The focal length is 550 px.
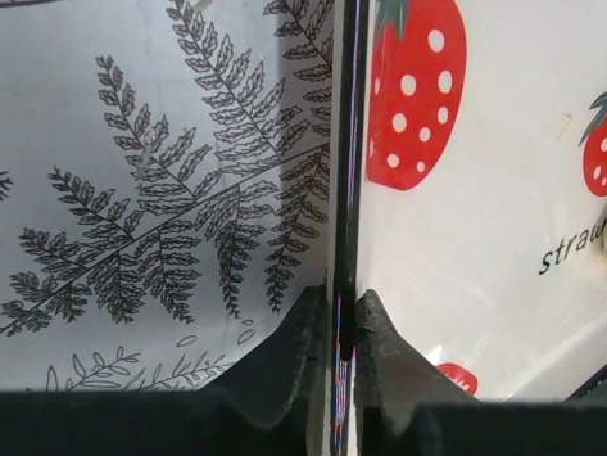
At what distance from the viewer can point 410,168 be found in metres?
0.15

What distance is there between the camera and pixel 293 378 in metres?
0.09

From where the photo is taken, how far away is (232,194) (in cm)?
12.1

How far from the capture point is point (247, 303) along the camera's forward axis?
5.44 inches

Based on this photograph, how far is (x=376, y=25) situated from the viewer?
0.12 m

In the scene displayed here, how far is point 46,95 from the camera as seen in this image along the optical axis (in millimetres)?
92

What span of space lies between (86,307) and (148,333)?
0.02 meters

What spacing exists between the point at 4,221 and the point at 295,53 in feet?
0.21

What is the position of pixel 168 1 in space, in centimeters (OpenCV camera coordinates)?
(-2.3, -3.9, 9.7)

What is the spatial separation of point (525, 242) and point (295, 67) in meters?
0.13

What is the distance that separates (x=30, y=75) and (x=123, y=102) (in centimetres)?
1.5

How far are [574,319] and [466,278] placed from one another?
0.12 meters

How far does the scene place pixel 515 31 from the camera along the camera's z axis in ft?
0.49

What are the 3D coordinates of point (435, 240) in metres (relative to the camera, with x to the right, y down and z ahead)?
(0.042, 0.004, 0.171)

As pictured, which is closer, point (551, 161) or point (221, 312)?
point (221, 312)

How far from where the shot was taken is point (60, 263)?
10.6 cm

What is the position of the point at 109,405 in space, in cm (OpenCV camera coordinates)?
(-1.2, 1.1, 3.5)

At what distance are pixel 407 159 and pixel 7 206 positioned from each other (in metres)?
0.09

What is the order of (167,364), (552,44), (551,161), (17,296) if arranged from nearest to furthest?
(17,296) → (167,364) → (552,44) → (551,161)

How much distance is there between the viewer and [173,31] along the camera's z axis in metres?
0.10

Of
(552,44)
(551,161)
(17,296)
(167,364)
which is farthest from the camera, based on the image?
(551,161)

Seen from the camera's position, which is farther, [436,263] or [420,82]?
[436,263]
